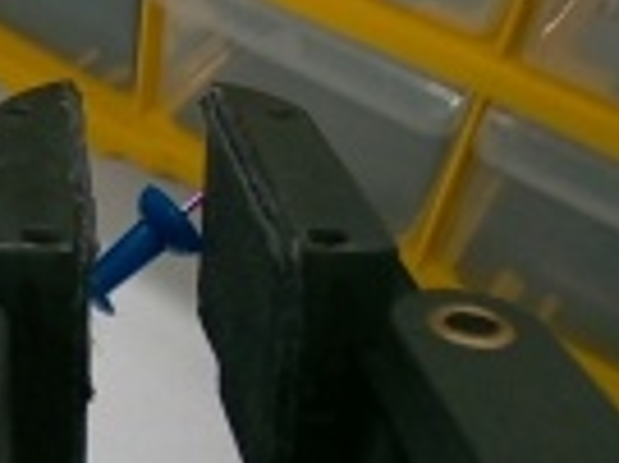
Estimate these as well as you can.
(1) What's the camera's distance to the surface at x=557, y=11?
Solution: Roughly 288 millimeters.
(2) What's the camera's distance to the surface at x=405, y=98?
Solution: Roughly 319 millimeters.
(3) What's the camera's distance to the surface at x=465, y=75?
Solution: Roughly 304 millimeters.
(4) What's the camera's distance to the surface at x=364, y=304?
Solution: Roughly 79 millimeters.
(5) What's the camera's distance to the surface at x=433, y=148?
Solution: Roughly 341 millimeters.
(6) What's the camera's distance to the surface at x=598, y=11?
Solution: Roughly 283 millimeters.
